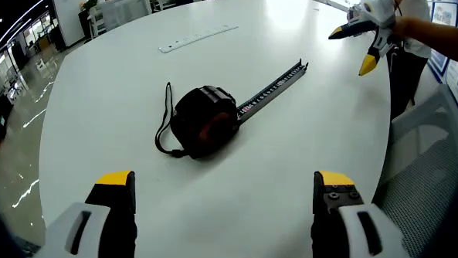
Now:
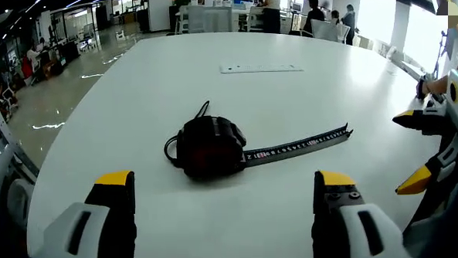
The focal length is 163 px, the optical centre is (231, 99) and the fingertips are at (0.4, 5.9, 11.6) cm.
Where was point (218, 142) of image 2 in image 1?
[218, 108]
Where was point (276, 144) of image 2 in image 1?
[253, 94]
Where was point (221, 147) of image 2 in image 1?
[221, 112]
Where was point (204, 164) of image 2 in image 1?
[209, 137]
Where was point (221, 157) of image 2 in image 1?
[222, 123]
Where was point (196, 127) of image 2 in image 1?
[191, 102]
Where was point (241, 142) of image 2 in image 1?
[233, 101]
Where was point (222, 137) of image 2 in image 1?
[220, 102]
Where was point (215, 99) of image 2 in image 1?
[173, 78]
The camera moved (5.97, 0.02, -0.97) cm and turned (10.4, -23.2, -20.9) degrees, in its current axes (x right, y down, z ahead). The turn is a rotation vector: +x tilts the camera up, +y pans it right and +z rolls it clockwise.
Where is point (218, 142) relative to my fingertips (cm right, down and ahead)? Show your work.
Same point in image 1: (218, 108)
Lens distortion: small
With the camera's turn undone = (218, 108) rotated by (-10.4, 23.2, 20.9) degrees = (277, 146)
Shift in x = 277 - 218 = 59 px
Pixels from centre = 277 - 231 = 46 px
Depth = (focal length * move right - pixels from centre * move ahead) / shift = (163 * 5.97 - 46 * (-0.97)) / 59 = (973.11 - (-44.62)) / 59 = 1017.73 / 59 = 17.2 cm
Right of the camera ≈ -1.4 cm
Down from the camera ≈ 4.8 cm
Offset = (right, down, depth) - fingertips = (-1.4, 4.8, 17.2) - (0.4, 5.9, 11.6) = (-1.8, -1.1, 5.6) cm
Between the fingers? no
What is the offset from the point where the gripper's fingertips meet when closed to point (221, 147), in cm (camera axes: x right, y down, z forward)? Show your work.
Same point in image 1: (221, 112)
Lens distortion: small
With the camera's turn undone = (221, 112) rotated by (-10.4, 23.2, 20.9) degrees = (278, 152)
Shift in x = 278 - 221 = 57 px
Pixels from centre = 278 - 231 = 47 px
Depth = (focal length * move right - pixels from centre * move ahead) / shift = (163 * 5.97 - 47 * (-0.97)) / 57 = (973.11 - (-45.59)) / 57 = 1018.7 / 57 = 17.9 cm
Right of the camera ≈ -1.2 cm
Down from the camera ≈ 5.4 cm
Offset = (right, down, depth) - fingertips = (-1.2, 5.4, 17.9) - (0.4, 5.9, 11.6) = (-1.6, -0.5, 6.3) cm
Between the fingers? no
